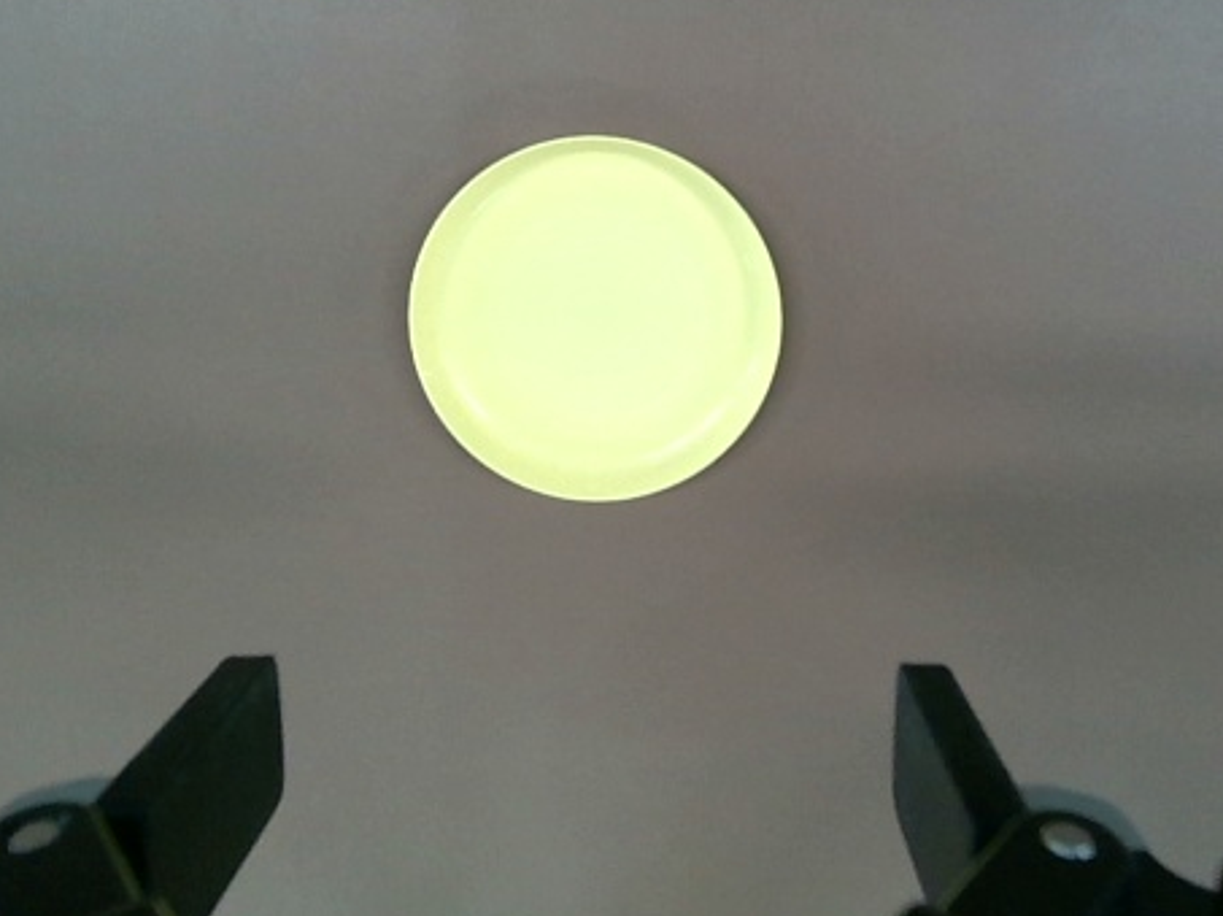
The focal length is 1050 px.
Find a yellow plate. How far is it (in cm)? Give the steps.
Location: (592, 290)
Opposite edges: (409, 317), (781, 317)
Size in pixels = 781 - 409 = 372 px
Physical size ≈ 18.5 cm
Distance = focal length × physical size / size in pixels = 1050 × 18.5 / 372 = 52.2 cm
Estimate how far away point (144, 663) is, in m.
0.566
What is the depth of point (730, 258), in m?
0.521
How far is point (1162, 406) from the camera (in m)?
0.537
